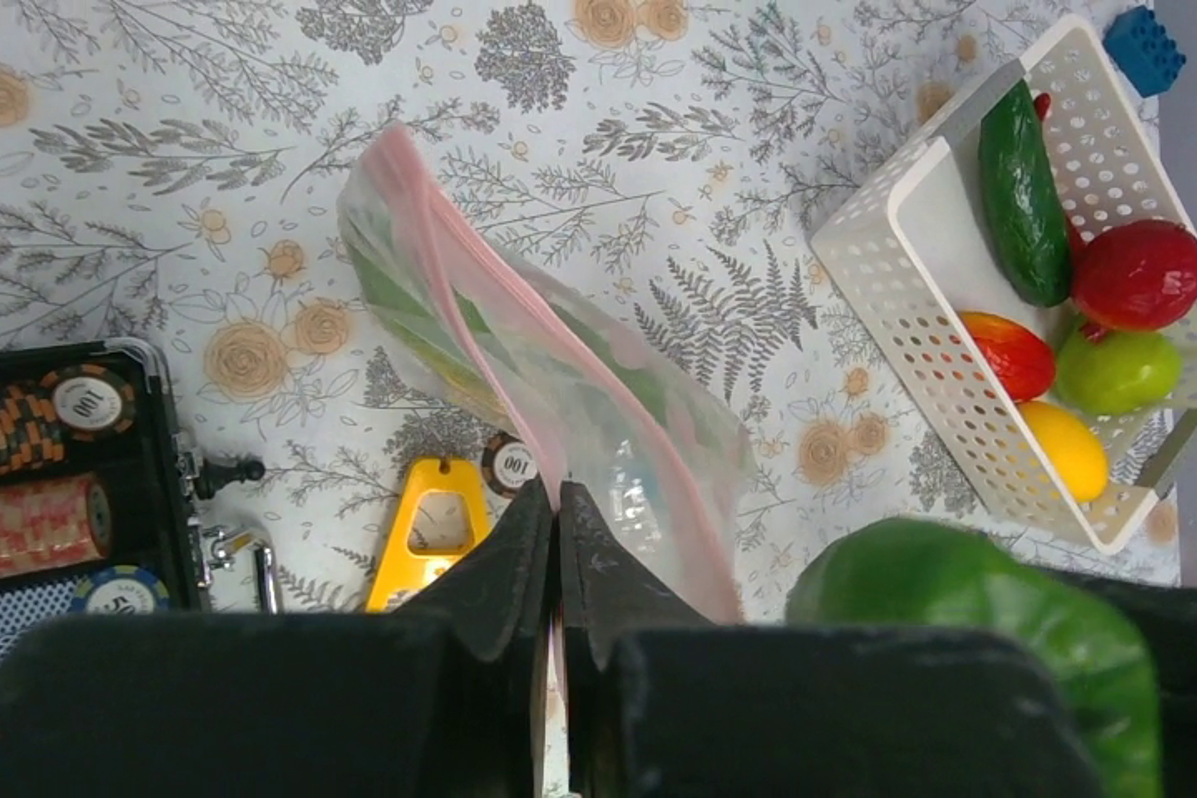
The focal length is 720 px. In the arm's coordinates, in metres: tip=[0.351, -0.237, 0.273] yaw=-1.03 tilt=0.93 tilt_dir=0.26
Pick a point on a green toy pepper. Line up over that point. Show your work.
Green toy pepper: at (911, 572)
Where the gripper would land: (392, 441)
Error right in the image ≈ 0.063 m
Error up in the image ≈ -0.013 m
Image right, in the arm's axes = (cos(yaw), sin(yaw)) = (cos(-1.03), sin(-1.03)) = (0.515, -0.857)
Image up, in the arm's axes = (-sin(yaw), cos(yaw)) = (0.857, 0.515)
Move = error right · image right + error up · image up = 0.063 · (0.515, -0.857) + (-0.013) · (0.857, 0.515) = (0.021, -0.061) m
Goal = tip + move = (0.351, -0.237) + (0.021, -0.061) = (0.372, -0.298) m
Distance to move = √(0.021² + (-0.061)²) = 0.065 m
Lined up before the move (within 0.02 m)? 0.065 ≥ 0.02, so no
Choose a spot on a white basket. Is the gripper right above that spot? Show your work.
White basket: at (901, 241)
Where the gripper would land: (392, 441)
Error right in the image ≈ 0.269 m
Error up in the image ≈ 0.115 m
Image right, in the arm's axes = (cos(yaw), sin(yaw)) = (cos(-1.03), sin(-1.03)) = (0.515, -0.857)
Image up, in the arm's axes = (-sin(yaw), cos(yaw)) = (0.857, 0.515)
Move = error right · image right + error up · image up = 0.269 · (0.515, -0.857) + 0.115 · (0.857, 0.515) = (0.237, -0.171) m
Goal = tip + move = (0.351, -0.237) + (0.237, -0.171) = (0.588, -0.408) m
Distance to move = √(0.237² + (-0.171)²) = 0.292 m
Lined up (within 0.02 m)? 0.292 ≥ 0.02, so no
